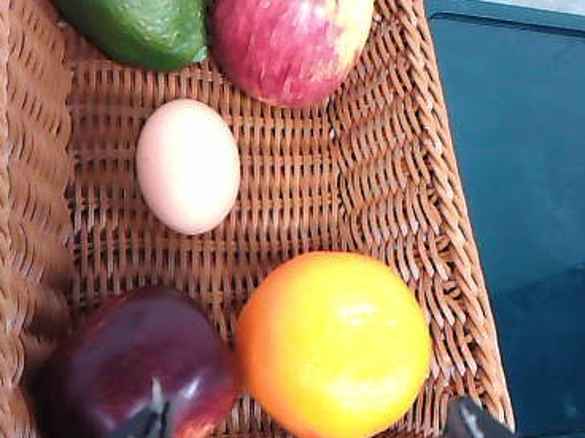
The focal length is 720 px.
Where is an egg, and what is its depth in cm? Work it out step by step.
Location: (188, 164)
Edge pixels: (187, 99), (187, 234)
Span in pixels = 234 - 99 = 135 px
Physical span ≈ 5.8 cm
Distance = focal length × physical span / span in pixels = 720 × 5.8 / 135 = 30.9 cm
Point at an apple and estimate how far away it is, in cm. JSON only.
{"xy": [293, 15], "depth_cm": 30.3}
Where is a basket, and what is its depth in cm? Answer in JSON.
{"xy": [11, 186], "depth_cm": 25.4}
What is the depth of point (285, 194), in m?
0.351
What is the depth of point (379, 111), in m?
0.351
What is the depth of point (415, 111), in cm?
33.4
